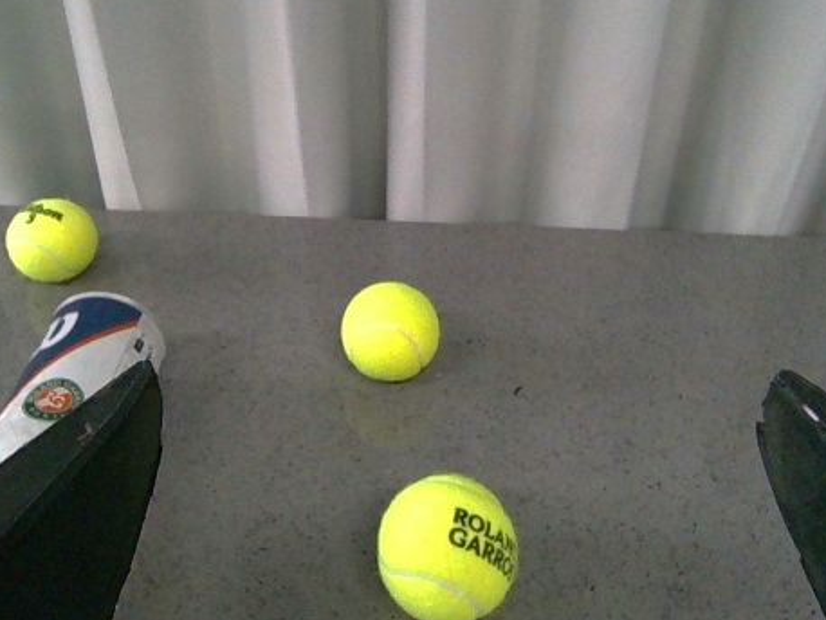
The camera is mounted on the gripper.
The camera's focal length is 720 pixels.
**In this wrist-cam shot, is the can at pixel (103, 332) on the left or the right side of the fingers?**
left

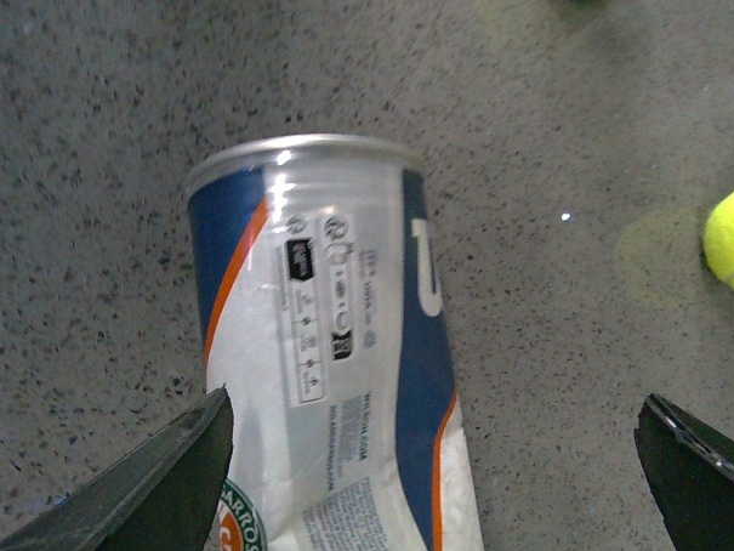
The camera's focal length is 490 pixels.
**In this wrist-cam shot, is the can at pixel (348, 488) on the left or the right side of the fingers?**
left

